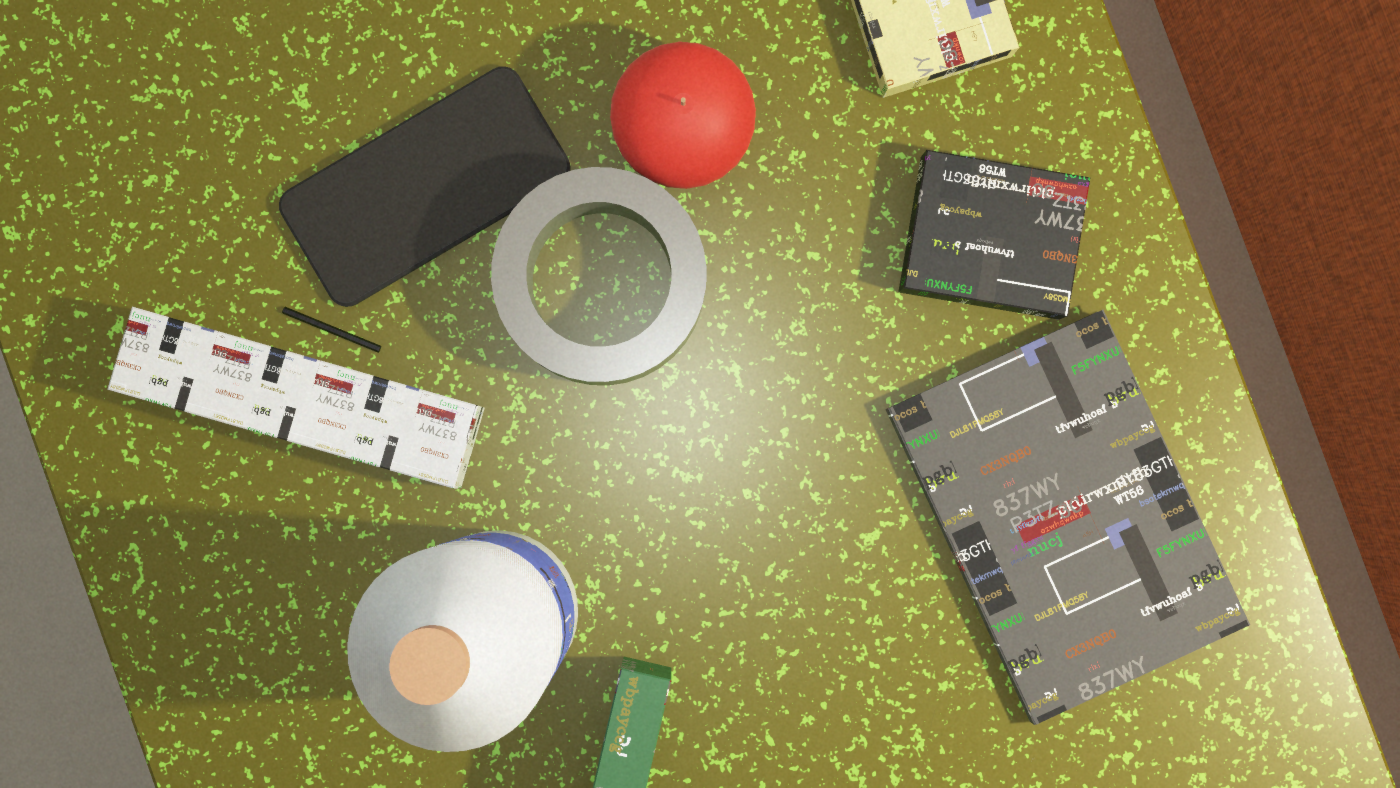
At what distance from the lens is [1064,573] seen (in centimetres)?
110.4

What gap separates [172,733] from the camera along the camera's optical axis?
1.110 meters

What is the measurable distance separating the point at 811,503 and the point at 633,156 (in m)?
0.212

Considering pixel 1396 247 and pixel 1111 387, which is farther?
pixel 1396 247

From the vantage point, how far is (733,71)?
107.1 cm

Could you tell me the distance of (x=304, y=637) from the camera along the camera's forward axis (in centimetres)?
111.3

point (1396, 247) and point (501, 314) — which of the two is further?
point (1396, 247)

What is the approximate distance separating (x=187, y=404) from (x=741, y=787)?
0.359 metres

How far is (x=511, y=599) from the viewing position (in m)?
0.867

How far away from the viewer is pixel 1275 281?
1763 mm

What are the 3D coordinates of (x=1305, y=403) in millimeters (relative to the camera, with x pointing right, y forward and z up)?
(531, 1802, -8)

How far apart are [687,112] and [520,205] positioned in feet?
0.331

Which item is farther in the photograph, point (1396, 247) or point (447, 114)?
point (1396, 247)

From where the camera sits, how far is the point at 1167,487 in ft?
3.628

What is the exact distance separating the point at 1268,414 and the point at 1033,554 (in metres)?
0.773

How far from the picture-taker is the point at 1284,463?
5.915ft

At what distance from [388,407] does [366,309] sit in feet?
0.227

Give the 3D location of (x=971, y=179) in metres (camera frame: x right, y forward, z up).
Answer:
(0.145, 1.098, 0.115)

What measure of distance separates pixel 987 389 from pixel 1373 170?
50.5 centimetres

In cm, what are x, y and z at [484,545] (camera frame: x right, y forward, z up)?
(-9.7, 92.9, -6.9)

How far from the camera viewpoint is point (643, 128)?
1060mm
